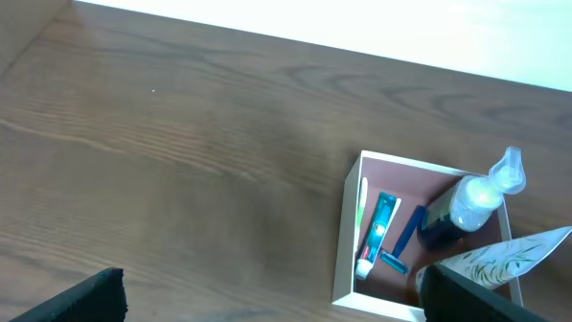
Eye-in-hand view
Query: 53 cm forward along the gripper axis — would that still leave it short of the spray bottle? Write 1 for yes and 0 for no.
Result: 0
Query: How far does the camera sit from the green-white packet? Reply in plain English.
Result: Close to 30.4 cm.
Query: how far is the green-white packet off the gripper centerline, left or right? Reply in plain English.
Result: Should be 23.1 cm right.
